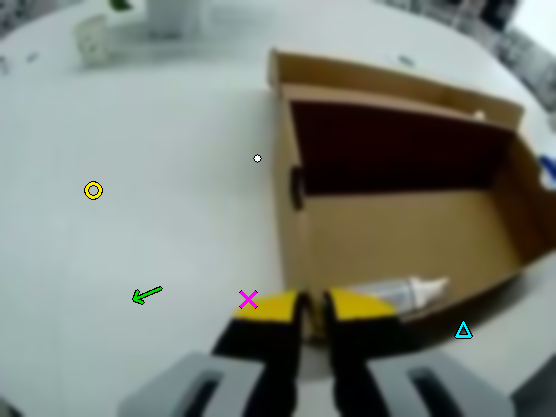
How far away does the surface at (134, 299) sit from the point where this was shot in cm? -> 18.0
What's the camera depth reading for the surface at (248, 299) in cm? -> 19.3
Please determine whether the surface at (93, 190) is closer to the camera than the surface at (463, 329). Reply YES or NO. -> NO
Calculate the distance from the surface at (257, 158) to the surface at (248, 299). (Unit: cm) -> 14.1
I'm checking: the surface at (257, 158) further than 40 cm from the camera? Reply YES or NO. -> NO
